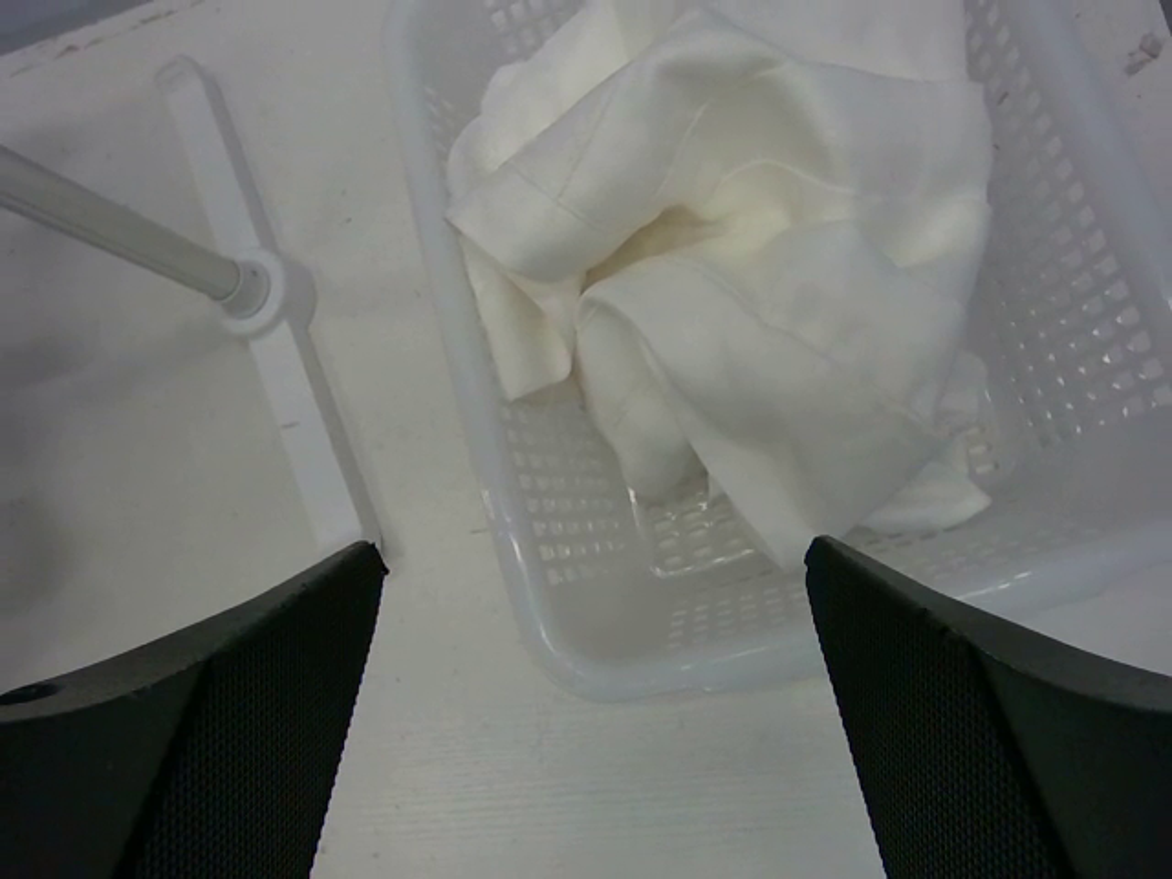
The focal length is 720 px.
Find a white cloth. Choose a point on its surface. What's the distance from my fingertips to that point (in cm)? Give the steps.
Where the fingertips would meet: pixel (593, 537), depth ≈ 14.9 cm
White cloth: pixel (755, 178), depth ≈ 29.1 cm
Forward = object depth − fingertip depth = 29.1 − 14.9 = 14.2 cm
Right of the fingertips ≈ 6.4 cm
Down from the fingertips ≈ -12.8 cm
Total distance = √(forward² + right² + down²) = √(14.2² + 6.4² + (-12.8)²) = 20.2 cm
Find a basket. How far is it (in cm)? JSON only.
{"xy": [636, 599], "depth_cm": 33.7}
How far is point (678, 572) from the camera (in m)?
0.366
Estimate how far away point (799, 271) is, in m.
0.246
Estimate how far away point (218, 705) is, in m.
0.086
